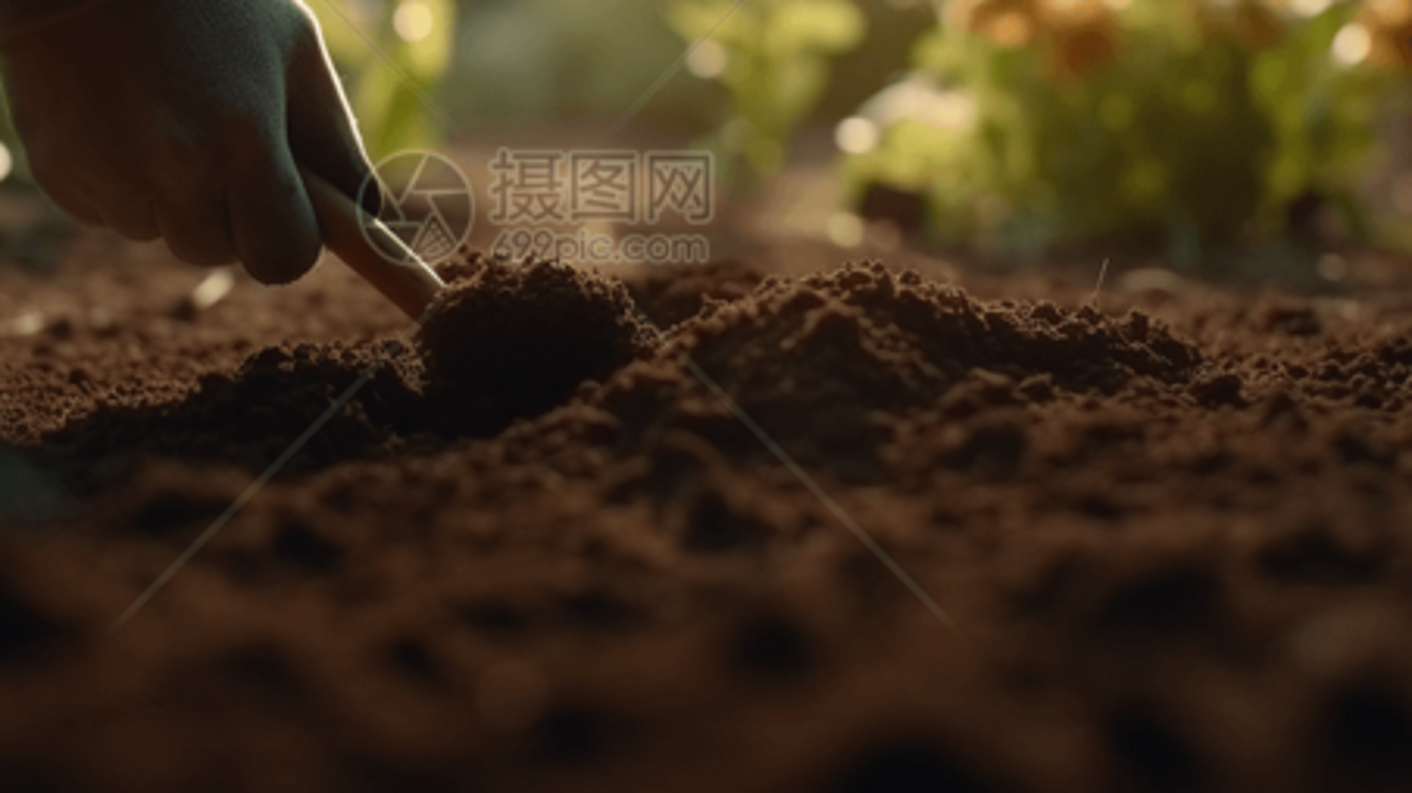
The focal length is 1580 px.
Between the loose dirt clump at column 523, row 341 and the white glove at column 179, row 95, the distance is 15.0 cm.
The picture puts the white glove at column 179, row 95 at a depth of 56.0 cm.
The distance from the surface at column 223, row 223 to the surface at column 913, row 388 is 25.4 cm.
